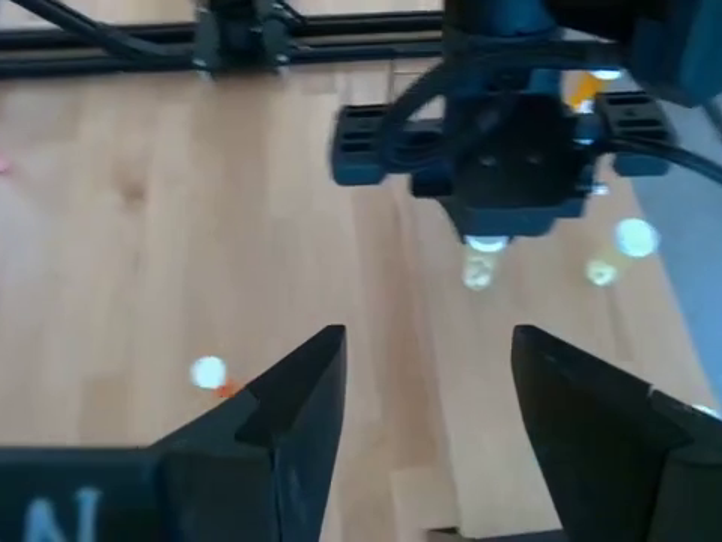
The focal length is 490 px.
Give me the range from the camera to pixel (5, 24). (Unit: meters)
Approximately 0.68 m.
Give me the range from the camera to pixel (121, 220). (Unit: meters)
Approximately 0.55 m.
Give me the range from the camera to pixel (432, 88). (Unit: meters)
Approximately 0.23 m.
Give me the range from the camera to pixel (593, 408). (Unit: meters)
Approximately 0.07 m.
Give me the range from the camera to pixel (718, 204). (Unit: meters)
Approximately 1.56 m.
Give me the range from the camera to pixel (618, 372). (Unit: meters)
Approximately 0.08 m.
